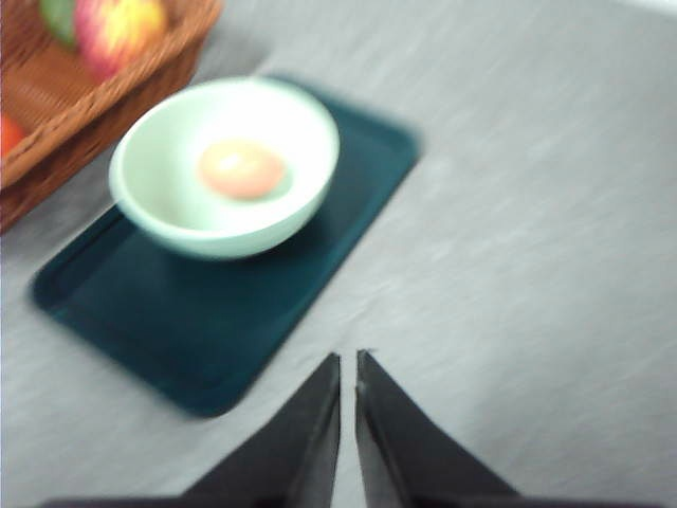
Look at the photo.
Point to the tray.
(202, 329)

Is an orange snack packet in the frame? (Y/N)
N

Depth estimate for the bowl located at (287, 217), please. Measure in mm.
275 millimetres

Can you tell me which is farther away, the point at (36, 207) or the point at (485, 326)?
the point at (36, 207)

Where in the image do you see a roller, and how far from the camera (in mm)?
This image doesn't seem to have a roller in it.

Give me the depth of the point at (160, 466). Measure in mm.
255 millimetres

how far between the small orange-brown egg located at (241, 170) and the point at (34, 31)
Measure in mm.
268 millimetres

